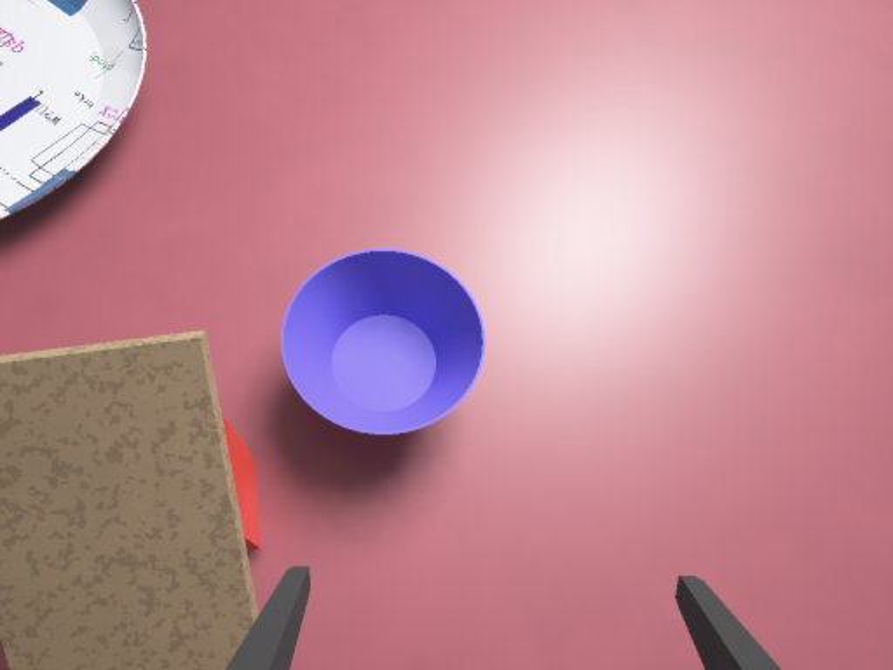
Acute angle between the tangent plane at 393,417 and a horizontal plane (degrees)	56
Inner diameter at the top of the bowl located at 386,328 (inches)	3.1
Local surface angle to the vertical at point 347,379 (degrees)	89
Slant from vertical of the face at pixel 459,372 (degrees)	31
